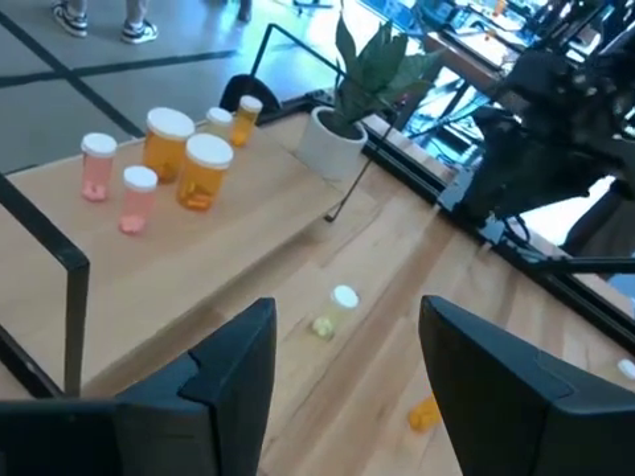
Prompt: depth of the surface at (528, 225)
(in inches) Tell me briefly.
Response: Along the camera's viewing axis, the surface at (528, 225) is 32.8in out.

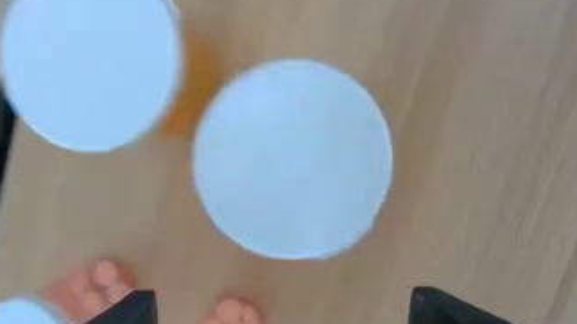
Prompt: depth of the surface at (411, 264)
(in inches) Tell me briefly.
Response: Along the camera's viewing axis, the surface at (411, 264) is 7.7in out.

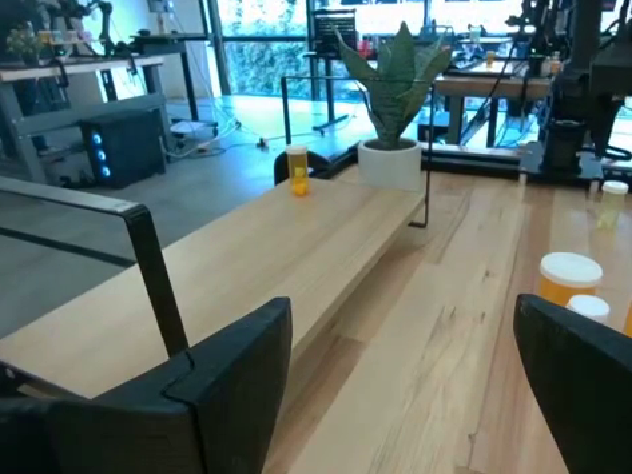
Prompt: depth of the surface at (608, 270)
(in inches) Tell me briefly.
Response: Along the camera's viewing axis, the surface at (608, 270) is 16.9in out.

